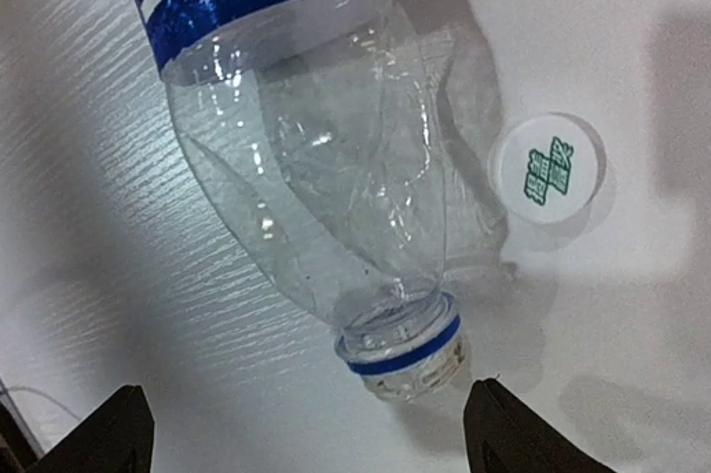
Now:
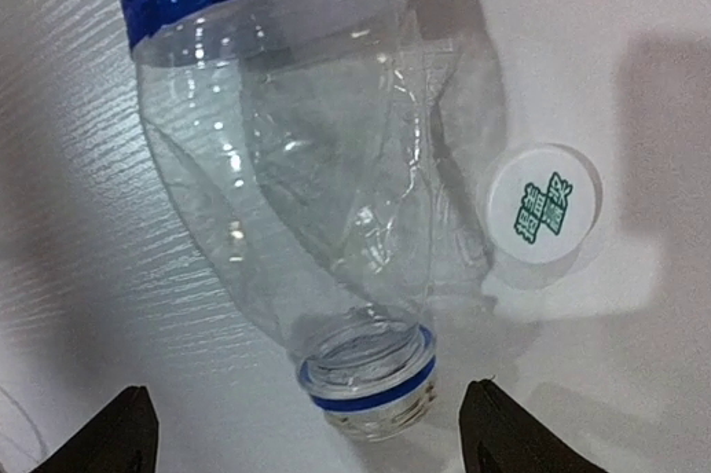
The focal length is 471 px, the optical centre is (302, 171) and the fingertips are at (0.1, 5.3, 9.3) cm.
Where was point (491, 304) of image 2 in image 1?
[512, 269]
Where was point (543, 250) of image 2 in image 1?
[554, 210]
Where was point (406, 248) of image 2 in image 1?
[424, 225]
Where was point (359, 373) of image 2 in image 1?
[390, 336]
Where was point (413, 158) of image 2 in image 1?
[424, 142]
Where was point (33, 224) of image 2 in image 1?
[82, 245]
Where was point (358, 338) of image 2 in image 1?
[388, 309]
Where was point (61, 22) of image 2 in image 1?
[92, 55]
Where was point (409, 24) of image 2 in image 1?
[400, 21]
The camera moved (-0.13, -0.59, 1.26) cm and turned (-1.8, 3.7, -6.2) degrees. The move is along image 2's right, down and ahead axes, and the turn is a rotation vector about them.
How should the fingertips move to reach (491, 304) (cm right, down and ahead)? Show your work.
Match in image 1: (512, 269)
Lens distortion: significant, but it mostly cancels in the depth
Corrected for the turn = (512, 269) rotated by (1.8, -3.7, 6.2) degrees = (465, 271)
Parallax in y = 271 - 304 = -33 px
Pixels from centre = 271 - 171 = 100 px
Depth = (focal length * move down - pixels from centre * move ahead) / parallax = (471 * (-0.59) - 100 * 1.26) / (-33) = (-277.89 - 126) / (-33) = -403.89 / (-33) = 12.2 cm
Right of the camera: about 5.4 cm
Down from the camera: about 3.8 cm
Offset = (right, down, depth) - fingertips = (5.4, 3.8, 12.2) - (0.1, 5.3, 9.3) = (5.3, -1.5, 2.9) cm
Would closing now pinch that exact spot? no
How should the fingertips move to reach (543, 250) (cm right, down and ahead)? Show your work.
Match in image 1: (554, 210)
Lens distortion: significant, but it mostly cancels in the depth
Corrected for the turn = (554, 210) rotated by (1.8, -3.7, 6.2) degrees = (511, 219)
Parallax in x = 511 - 543 = -32 px
Pixels from centre = 511 - 302 = 209 px
Depth = (focal length * move right - pixels from centre * move ahead) / parallax = (471 * (-0.13) - 209 * 1.26) / (-32) = (-61.23 - 263.34) / (-32) = -324.57 / (-32) = 10.1 cm
Right of the camera: about 5.8 cm
Down from the camera: about 1.9 cm
Offset = (right, down, depth) - fingertips = (5.8, 1.9, 10.1) - (0.1, 5.3, 9.3) = (5.7, -3.4, 0.8) cm
Would closing now pinch that exact spot? no
